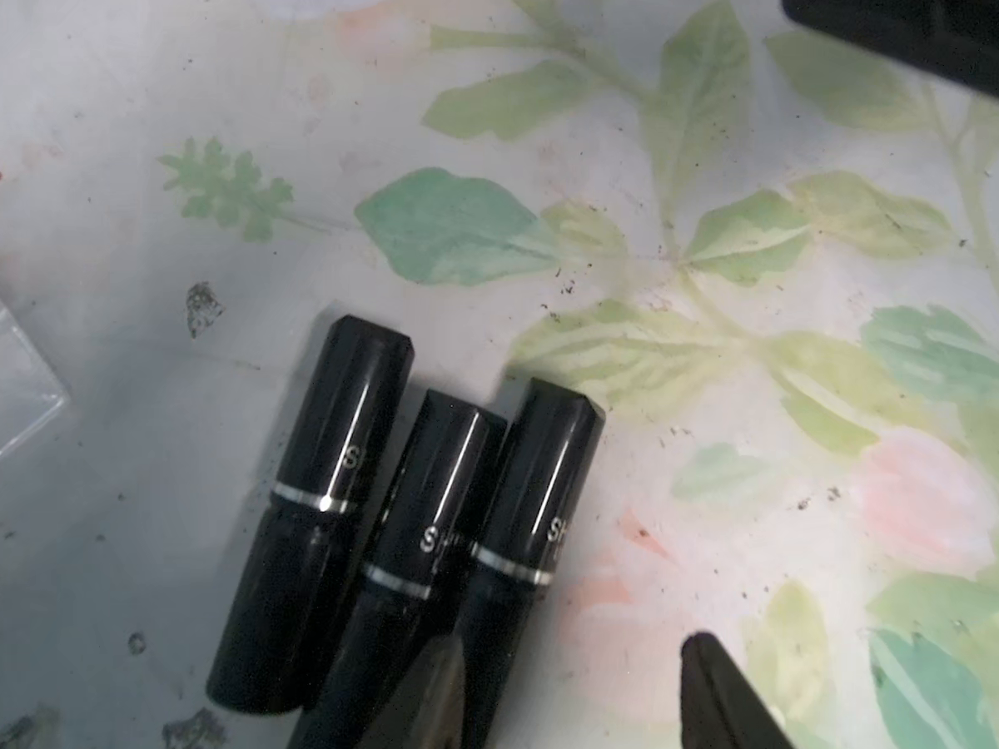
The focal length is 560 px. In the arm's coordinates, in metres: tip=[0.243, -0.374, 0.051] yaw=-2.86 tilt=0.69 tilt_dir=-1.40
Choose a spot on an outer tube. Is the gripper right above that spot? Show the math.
Outer tube: pixel (539, 535)
Spot straight below the gripper: (557, 592)
Error right in the image ~ -0.005 m
Error up in the image ~ 0.015 m
Image right, in the arm's axes = (cos(yaw), sin(yaw)) = (cos(-2.86), sin(-2.86)) = (-0.961, -0.278)
Image up, in the arm's axes = (-sin(yaw), cos(yaw)) = (0.278, -0.961)
Move = error right * image right + error up * image up = -0.005 * (-0.961, -0.278) + 0.015 * (0.278, -0.961) = (0.009, -0.013) m
Target = tip + move = (0.243, -0.374) + (0.009, -0.013) = (0.252, -0.387) m
Length of the move = sqrt(0.009**2 + (-0.013)**2) = 0.016 m
Lined up (within 0.02 m)? 0.016 < 0.02, so yes
